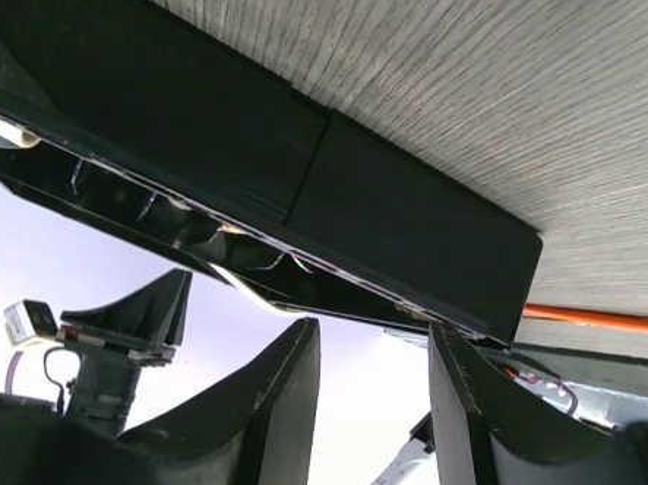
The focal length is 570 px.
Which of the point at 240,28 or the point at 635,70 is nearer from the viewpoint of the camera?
the point at 635,70

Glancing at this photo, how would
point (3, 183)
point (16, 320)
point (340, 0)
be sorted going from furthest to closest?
point (16, 320), point (3, 183), point (340, 0)

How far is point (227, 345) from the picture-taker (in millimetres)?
932

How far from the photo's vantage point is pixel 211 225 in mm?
435

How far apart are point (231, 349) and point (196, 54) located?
0.793 m

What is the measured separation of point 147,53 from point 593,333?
329mm

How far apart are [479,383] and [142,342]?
1.674ft

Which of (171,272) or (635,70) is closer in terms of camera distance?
(635,70)

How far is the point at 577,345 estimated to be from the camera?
17.13 inches

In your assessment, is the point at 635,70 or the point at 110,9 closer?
the point at 635,70

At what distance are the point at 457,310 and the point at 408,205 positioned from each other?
4.3 cm

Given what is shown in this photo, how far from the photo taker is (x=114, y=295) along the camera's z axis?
2.937 ft

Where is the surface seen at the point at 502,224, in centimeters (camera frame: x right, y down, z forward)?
(7.1, -0.7, 22.1)

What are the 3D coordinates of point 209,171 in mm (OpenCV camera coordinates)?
(-35, -22, 182)

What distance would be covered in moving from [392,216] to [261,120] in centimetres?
5.7

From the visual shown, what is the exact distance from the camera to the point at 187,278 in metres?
0.600

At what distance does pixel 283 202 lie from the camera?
19.0 cm

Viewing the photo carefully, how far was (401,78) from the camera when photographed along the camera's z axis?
0.162 meters

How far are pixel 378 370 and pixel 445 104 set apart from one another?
0.879 m

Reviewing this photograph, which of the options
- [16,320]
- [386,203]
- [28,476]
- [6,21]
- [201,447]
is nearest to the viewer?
[28,476]

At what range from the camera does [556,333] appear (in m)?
0.424

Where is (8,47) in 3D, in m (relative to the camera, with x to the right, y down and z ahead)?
(-0.085, -0.053, 0.164)

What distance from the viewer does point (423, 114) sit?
0.177 meters
